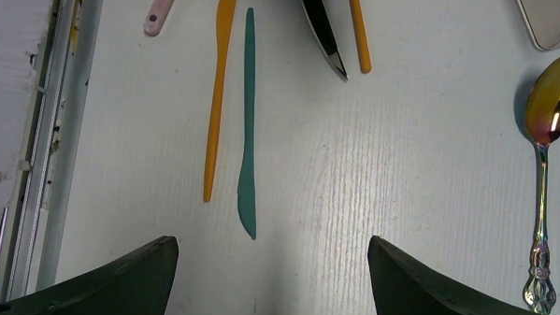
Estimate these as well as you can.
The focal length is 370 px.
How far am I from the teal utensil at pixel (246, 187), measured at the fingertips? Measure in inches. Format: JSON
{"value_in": 5.8}
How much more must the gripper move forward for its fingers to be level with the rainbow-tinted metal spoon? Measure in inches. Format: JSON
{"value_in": 6.4}
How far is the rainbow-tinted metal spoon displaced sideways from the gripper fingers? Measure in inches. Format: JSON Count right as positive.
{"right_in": 8.4}
